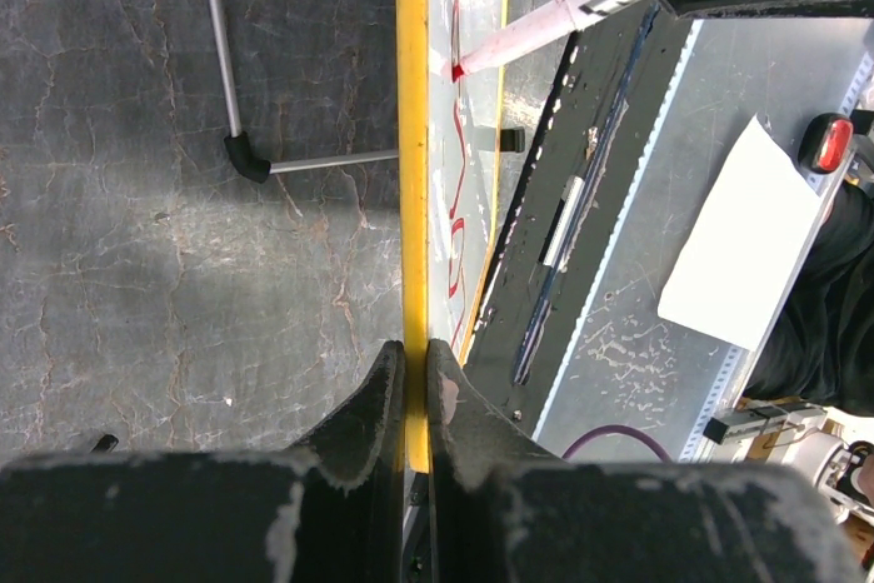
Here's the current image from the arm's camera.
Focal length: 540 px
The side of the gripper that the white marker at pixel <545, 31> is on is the right.
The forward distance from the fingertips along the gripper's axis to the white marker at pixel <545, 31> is 5.0 cm.
